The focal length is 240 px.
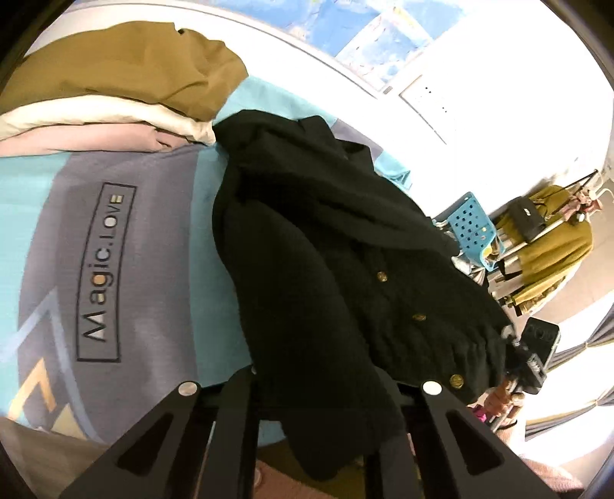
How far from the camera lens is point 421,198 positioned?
78.8cm

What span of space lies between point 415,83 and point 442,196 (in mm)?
510

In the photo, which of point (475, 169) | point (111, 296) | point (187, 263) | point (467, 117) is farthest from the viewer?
point (475, 169)

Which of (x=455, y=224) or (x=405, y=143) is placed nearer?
(x=405, y=143)

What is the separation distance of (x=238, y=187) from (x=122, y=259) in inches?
5.10

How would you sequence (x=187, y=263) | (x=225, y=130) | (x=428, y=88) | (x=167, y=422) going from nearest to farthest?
(x=167, y=422) → (x=187, y=263) → (x=225, y=130) → (x=428, y=88)

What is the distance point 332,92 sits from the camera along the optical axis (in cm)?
41.9

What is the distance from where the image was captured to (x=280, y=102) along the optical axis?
0.41m

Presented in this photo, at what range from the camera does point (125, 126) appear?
164mm

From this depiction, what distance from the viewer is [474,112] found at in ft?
1.44

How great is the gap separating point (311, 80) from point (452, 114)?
0.40 metres

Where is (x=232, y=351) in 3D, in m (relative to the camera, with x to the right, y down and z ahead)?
(-0.060, 0.071, 0.179)

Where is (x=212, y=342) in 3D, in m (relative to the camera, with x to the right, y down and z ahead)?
(-0.075, 0.062, 0.172)

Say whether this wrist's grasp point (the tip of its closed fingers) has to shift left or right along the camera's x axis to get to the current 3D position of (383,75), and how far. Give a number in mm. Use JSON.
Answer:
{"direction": "right", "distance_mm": 172}

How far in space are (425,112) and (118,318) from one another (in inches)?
27.82

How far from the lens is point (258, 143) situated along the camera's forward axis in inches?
9.60

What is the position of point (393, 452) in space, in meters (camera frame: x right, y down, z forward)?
(0.023, 0.050, 0.045)

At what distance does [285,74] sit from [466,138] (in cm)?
56.2

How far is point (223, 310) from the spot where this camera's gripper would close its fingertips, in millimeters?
93

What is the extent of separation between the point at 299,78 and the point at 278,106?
0.08m

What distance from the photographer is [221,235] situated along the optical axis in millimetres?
190

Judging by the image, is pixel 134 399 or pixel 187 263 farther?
pixel 187 263

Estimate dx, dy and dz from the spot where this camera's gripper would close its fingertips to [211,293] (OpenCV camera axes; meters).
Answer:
(-0.081, -0.010, 0.061)

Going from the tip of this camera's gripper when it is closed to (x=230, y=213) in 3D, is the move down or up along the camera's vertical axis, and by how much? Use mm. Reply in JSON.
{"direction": "up", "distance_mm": 77}

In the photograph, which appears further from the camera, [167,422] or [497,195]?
[497,195]

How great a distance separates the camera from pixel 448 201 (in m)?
0.82

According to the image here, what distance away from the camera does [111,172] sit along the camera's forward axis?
0.542ft
